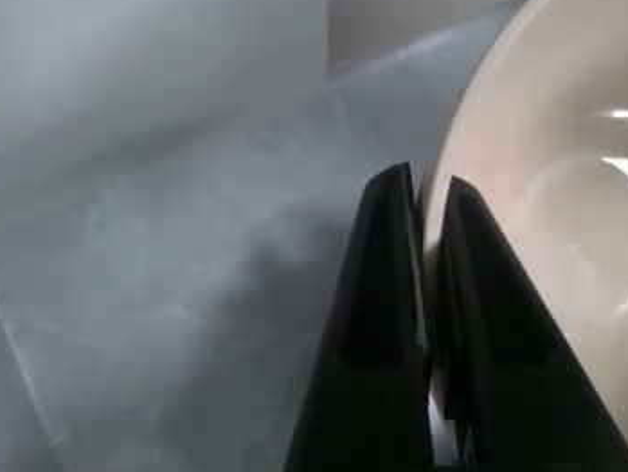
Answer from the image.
Verify: the point at <13, 38> has smaller depth from the camera than the point at <233, 346>. Reply YES or NO.
YES.
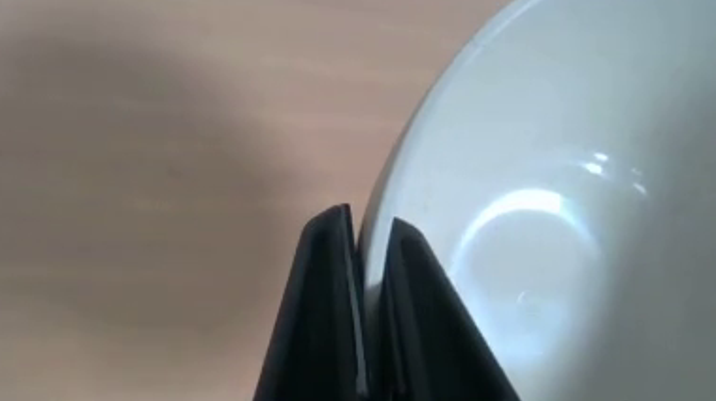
Verify: the point at <419, 74> has smaller depth from the camera than the point at <609, 93>. Reply YES or NO.
NO.
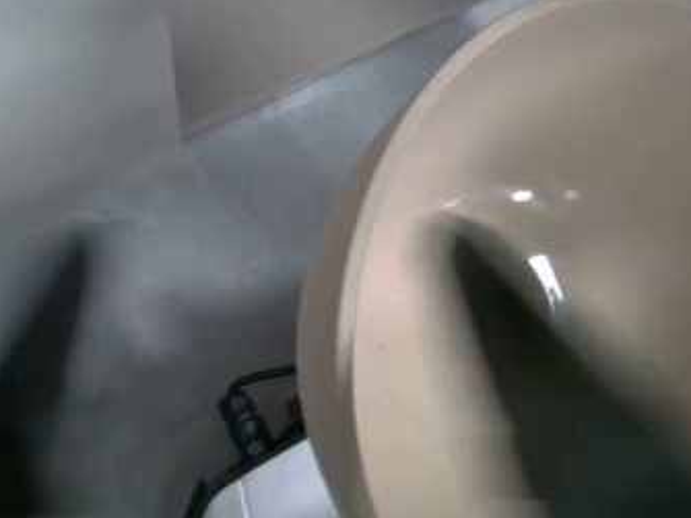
Verify: the point at <178, 304> has smaller depth from the camera than the point at <440, 120>. Reply YES or NO.
NO.
